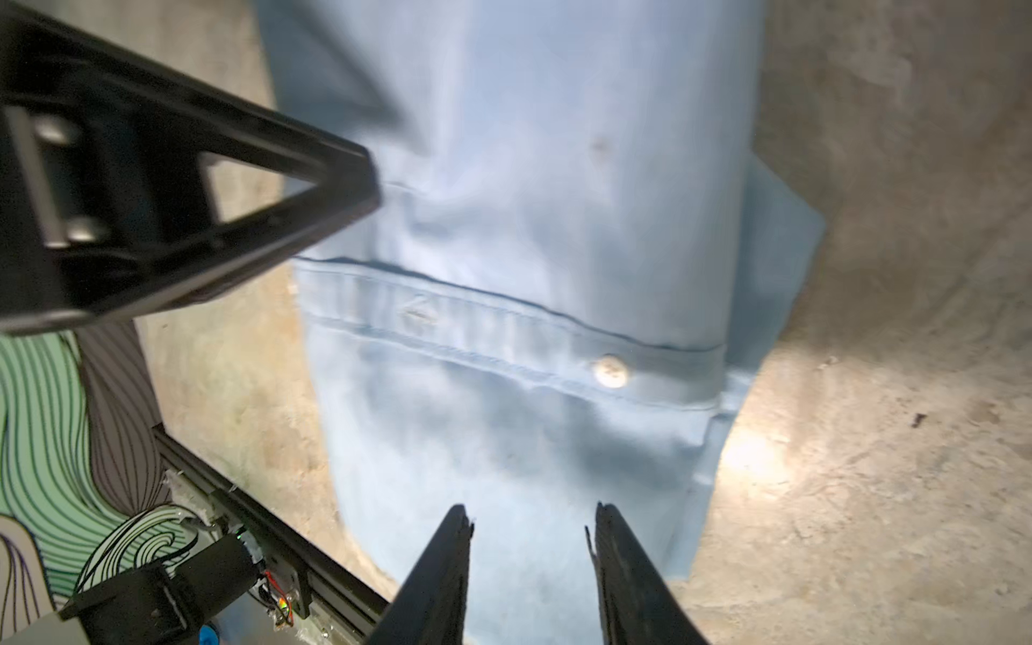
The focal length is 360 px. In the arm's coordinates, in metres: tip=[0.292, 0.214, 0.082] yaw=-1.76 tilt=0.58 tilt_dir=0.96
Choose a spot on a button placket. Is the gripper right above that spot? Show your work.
Button placket: pixel (609, 371)
Spot straight below the gripper: (598, 427)
Gap right in the image ≈ 0.004 m
Gap up in the image ≈ 0.023 m
Image right, in the arm's axes = (cos(yaw), sin(yaw)) = (cos(-1.76), sin(-1.76)) = (-0.188, -0.982)
Image up, in the arm's axes = (-sin(yaw), cos(yaw)) = (0.982, -0.188)
Move = gap right × image right + gap up × image up = 0.004 × (-0.188, -0.982) + 0.023 × (0.982, -0.188) = (0.022, -0.008) m
New position = tip + move = (0.292, 0.214) + (0.022, -0.008) = (0.314, 0.206) m
Distance to move = √(0.022² + (-0.008)²) = 0.023 m
Lined up (within 0.02 m)? 0.023 ≥ 0.02, so no
